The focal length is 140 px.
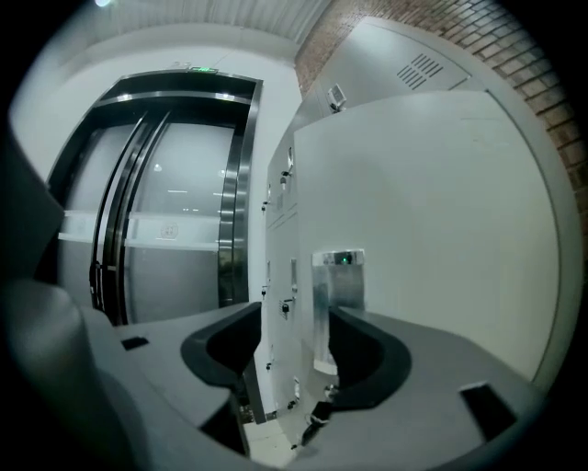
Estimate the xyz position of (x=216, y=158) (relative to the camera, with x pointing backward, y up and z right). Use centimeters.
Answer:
(-100.6, 63.4, -65.8)

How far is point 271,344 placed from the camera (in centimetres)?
61.8

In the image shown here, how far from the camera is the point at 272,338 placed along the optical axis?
1.988 ft

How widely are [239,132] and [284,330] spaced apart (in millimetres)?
1605

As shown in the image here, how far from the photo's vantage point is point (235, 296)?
2.216 ft

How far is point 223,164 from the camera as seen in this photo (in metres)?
1.02

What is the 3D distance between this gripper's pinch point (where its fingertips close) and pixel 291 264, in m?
0.36

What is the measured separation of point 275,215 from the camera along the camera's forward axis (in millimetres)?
661

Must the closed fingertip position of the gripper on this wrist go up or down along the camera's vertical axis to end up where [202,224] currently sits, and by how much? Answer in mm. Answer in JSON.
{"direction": "up", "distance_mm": 112}

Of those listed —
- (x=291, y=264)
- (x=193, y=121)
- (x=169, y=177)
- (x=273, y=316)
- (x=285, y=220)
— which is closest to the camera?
(x=291, y=264)

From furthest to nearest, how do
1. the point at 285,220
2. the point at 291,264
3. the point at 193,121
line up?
the point at 193,121 → the point at 285,220 → the point at 291,264

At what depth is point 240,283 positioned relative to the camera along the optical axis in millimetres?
698

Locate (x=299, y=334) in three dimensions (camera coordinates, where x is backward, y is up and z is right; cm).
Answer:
(-37.9, -31.7, 1.9)

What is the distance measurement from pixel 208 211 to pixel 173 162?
567 mm

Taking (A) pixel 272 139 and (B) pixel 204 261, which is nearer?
(B) pixel 204 261

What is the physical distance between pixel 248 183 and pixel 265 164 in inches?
8.70

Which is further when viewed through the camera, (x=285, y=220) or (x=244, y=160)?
(x=244, y=160)

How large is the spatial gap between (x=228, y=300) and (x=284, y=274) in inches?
22.54

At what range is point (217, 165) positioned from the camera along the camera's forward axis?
3.274 feet

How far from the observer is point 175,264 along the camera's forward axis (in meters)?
0.75

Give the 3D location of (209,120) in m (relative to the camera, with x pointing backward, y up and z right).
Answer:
(-1.035, 1.139, -0.844)

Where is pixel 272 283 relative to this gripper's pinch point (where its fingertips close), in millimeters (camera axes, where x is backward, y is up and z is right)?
(-527, -187, -95)

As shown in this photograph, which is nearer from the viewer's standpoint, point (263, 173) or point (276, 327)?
point (276, 327)

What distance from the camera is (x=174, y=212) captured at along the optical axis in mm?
804

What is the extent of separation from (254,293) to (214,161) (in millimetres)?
1075

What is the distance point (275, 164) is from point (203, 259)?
761 mm
